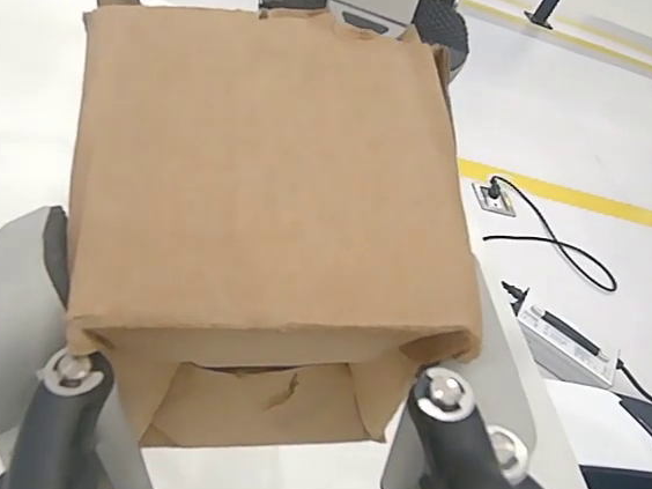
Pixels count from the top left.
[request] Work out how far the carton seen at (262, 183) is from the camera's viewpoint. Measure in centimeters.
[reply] That's 10.4 cm.
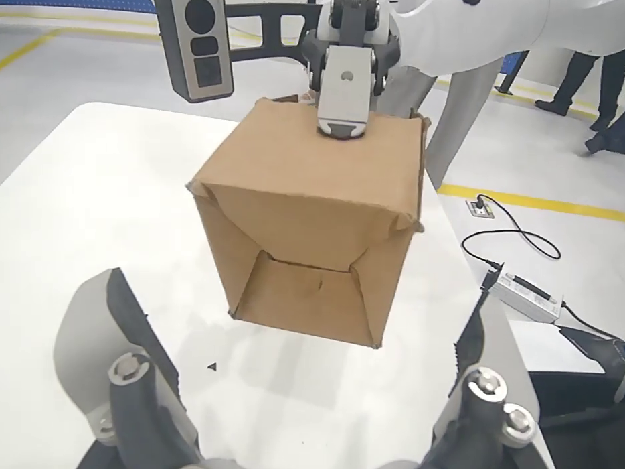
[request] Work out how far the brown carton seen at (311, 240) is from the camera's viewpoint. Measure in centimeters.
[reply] That's 12.7 cm.
